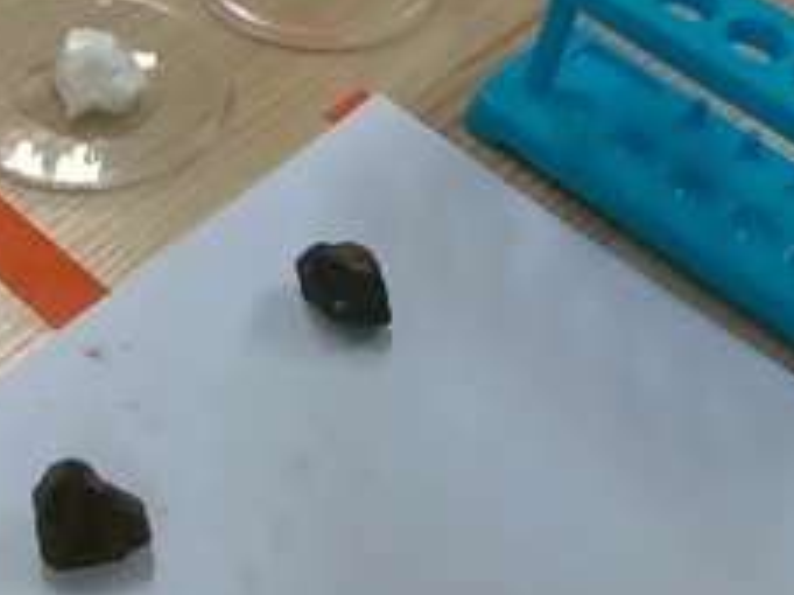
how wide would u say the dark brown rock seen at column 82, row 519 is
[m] 0.025
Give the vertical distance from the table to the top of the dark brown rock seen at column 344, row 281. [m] 0.019
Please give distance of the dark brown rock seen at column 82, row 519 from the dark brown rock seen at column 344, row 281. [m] 0.098
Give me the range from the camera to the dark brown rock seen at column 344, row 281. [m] 0.375
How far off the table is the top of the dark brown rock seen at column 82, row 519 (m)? 0.020
